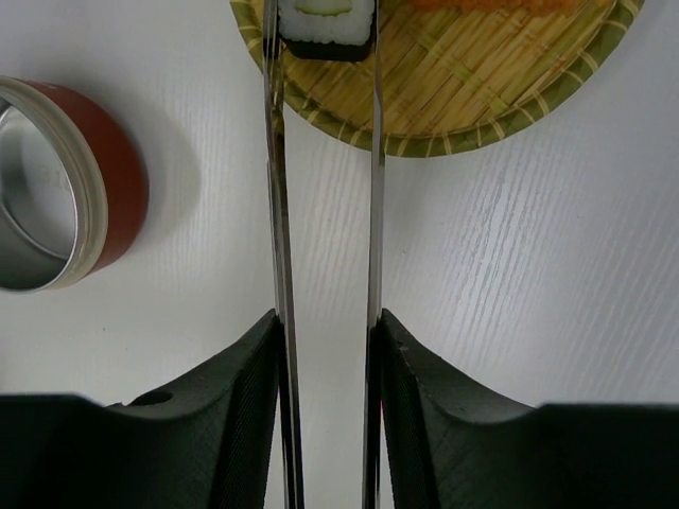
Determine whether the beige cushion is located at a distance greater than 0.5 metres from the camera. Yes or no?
can't see any beige cushion
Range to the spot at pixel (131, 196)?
approximately 0.233 metres
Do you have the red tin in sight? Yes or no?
yes
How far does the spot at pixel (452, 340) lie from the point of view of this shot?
approximately 0.240 metres
